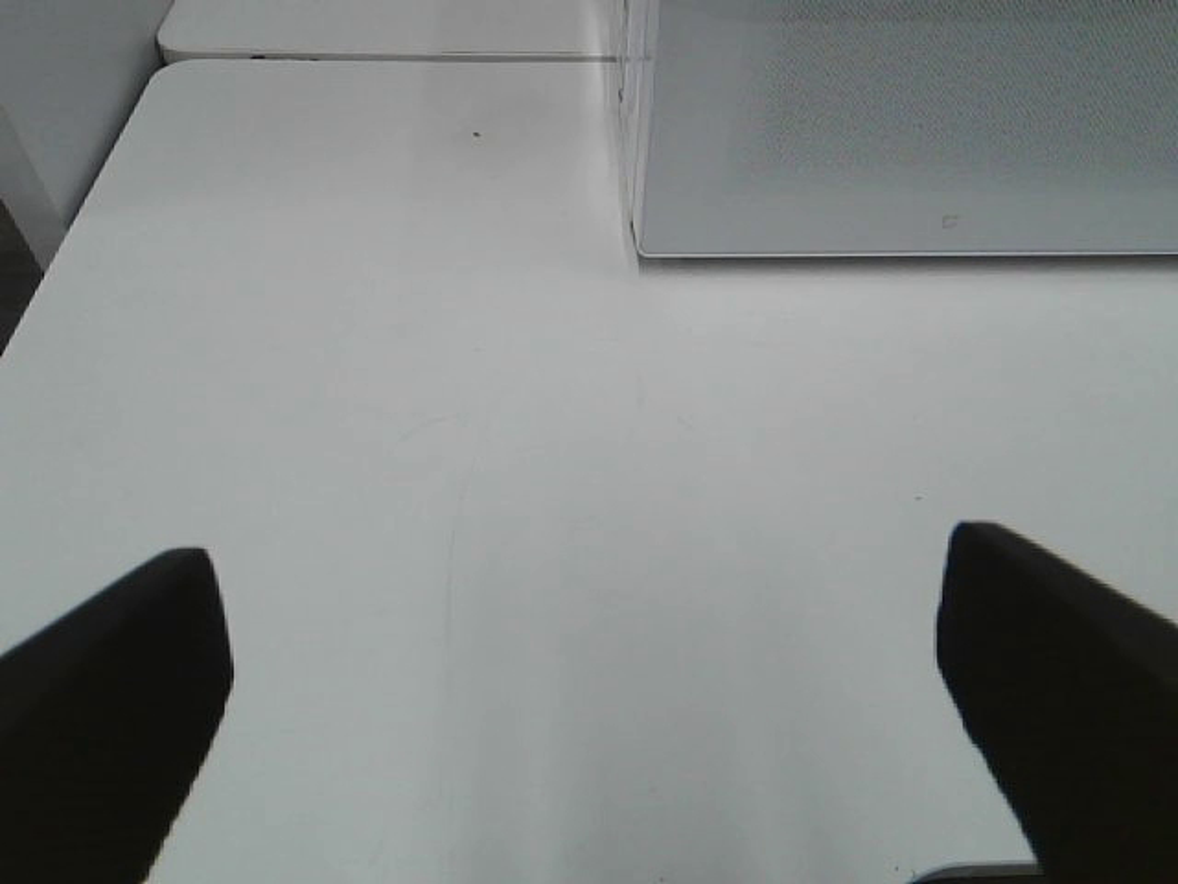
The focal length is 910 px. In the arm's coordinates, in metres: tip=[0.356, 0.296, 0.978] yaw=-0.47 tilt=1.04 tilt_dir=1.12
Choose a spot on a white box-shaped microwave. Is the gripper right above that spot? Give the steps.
White box-shaped microwave: at (796, 127)
Where the gripper would land: below the image
Error right in the image ≈ 0.108 m
Error up in the image ≈ 0.354 m
Image right, in the arm's axes = (cos(yaw), sin(yaw)) = (cos(-0.47), sin(-0.47)) = (0.892, -0.453)
Image up, in the arm's axes = (-sin(yaw), cos(yaw)) = (0.453, 0.892)
Move = error right · image right + error up · image up = 0.108 · (0.892, -0.453) + 0.354 · (0.453, 0.892) = (0.257, 0.267) m
New position = tip + move = (0.356, 0.296) + (0.257, 0.267) = (0.613, 0.563) m
Distance to move = √(0.257² + 0.267²) = 0.371 m
Lined up (within 0.02 m)? 0.371 ≥ 0.02, so no
